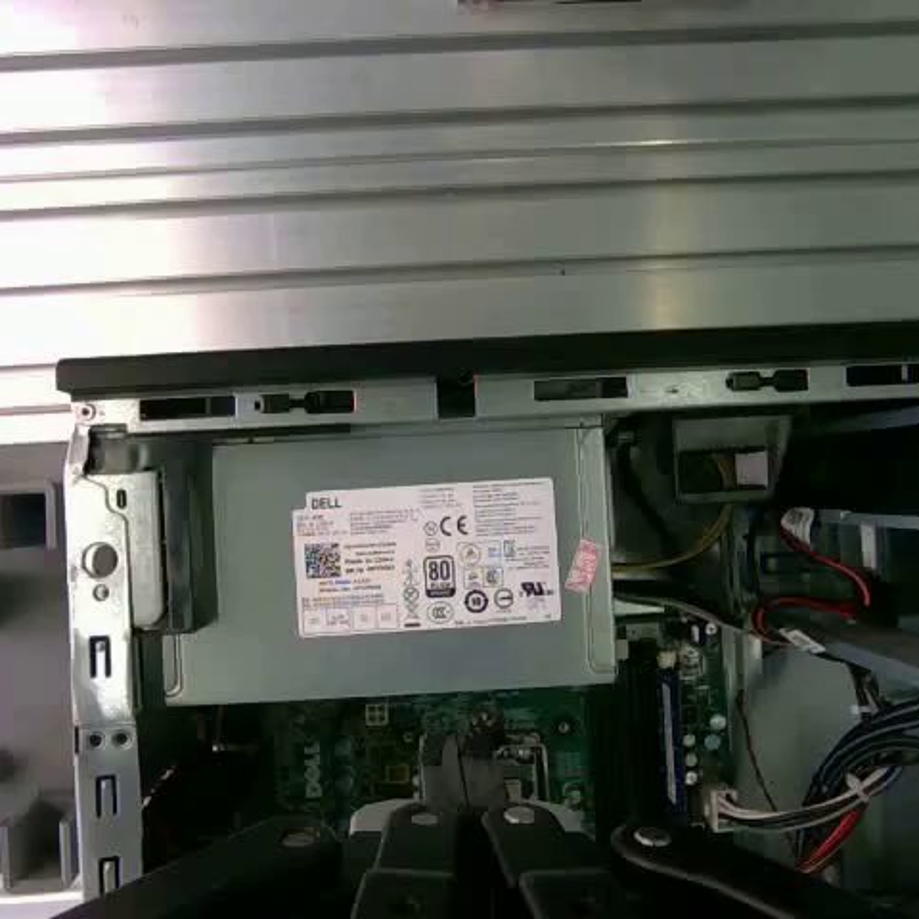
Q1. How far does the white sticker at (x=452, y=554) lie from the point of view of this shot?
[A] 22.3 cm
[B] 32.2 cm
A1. [A]

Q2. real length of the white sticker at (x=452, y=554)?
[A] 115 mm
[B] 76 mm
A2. [B]

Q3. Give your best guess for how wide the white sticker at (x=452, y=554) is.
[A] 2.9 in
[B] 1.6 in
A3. [B]

